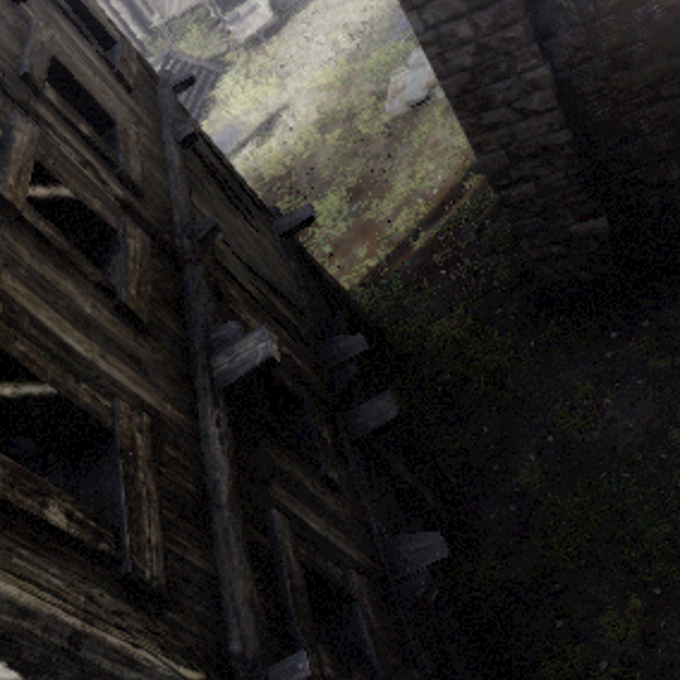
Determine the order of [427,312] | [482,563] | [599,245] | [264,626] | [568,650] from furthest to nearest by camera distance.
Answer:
[427,312]
[599,245]
[482,563]
[568,650]
[264,626]

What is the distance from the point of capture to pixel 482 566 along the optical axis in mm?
10581

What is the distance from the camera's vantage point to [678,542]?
28.8 feet

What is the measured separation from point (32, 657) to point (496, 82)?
9085mm

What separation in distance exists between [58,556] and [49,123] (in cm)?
416

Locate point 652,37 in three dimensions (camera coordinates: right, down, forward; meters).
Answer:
(3.77, -3.64, 9.64)

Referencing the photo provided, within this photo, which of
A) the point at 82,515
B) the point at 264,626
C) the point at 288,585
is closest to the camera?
the point at 82,515

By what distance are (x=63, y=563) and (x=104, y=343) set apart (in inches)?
76.0

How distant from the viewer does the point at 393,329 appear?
15.7 meters

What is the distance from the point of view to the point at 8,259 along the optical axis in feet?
15.3

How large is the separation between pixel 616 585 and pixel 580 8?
22.9 feet

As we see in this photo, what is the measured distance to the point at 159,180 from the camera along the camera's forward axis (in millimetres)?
8207

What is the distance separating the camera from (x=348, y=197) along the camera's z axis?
67.2 ft

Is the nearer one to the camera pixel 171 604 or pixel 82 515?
pixel 82 515

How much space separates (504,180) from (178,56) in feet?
69.6

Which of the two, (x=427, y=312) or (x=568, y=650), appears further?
(x=427, y=312)

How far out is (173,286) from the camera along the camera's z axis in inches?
272

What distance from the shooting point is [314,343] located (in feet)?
32.9

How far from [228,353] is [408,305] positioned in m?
10.0

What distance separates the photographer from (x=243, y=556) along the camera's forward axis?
4.71 metres

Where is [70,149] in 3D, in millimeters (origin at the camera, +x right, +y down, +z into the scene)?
(-2274, -1584, 6461)

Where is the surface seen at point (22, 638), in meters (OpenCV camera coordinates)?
(-1.29, 1.22, 3.01)
